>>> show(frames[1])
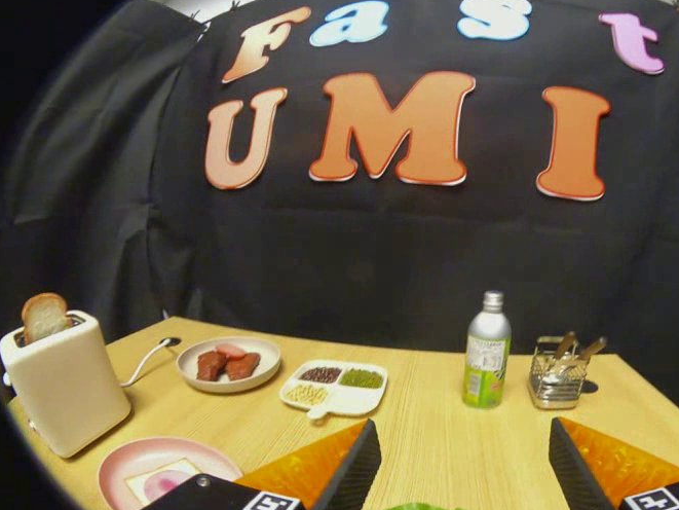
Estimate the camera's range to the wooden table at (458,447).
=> 31.7 cm
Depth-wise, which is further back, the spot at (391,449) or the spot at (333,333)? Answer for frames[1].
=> The spot at (333,333)
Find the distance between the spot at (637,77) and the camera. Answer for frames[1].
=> 45.9 cm
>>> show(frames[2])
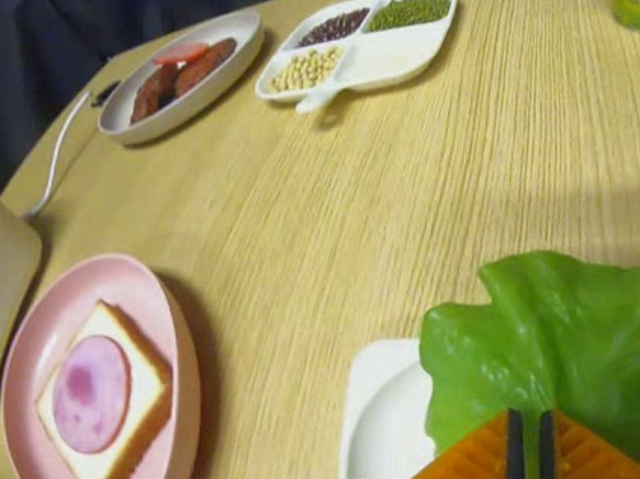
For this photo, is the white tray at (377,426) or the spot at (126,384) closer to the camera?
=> The white tray at (377,426)
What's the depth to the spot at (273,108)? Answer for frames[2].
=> 38.5 cm
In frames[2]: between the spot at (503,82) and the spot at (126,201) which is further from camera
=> The spot at (126,201)
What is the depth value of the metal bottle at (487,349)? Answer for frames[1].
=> 39.1 cm
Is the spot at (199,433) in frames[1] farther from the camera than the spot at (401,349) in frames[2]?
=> Yes
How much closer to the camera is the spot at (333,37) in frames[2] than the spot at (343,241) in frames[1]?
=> 39.6 cm
